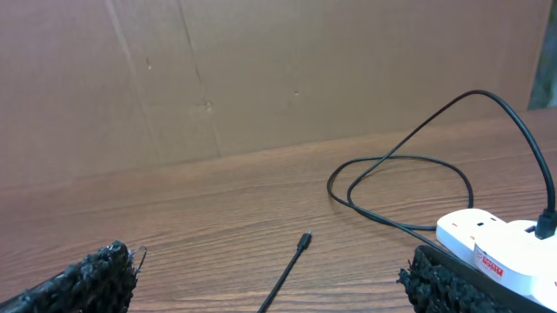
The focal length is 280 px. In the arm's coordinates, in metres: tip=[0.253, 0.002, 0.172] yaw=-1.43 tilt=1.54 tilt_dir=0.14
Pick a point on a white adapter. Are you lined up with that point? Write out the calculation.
White adapter: pixel (496, 244)
Spot straight below the gripper: below the picture
Error right in the picture ~ 0.172 m
Error up in the picture ~ 0.116 m
Picture right, in the arm's axes = (cos(yaw), sin(yaw)) = (cos(-1.43), sin(-1.43)) = (0.140, -0.990)
Picture up, in the arm's axes = (-sin(yaw), cos(yaw)) = (0.990, 0.140)
Move = error right * picture right + error up * picture up = 0.172 * (0.140, -0.990) + 0.116 * (0.990, 0.140) = (0.139, -0.154) m
New position = tip + move = (0.253, 0.002) + (0.139, -0.154) = (0.392, -0.152) m
Length of the move = sqrt(0.139**2 + (-0.154)**2) = 0.207 m
Lined up (within 0.02 m)? 0.207 >= 0.02, so no
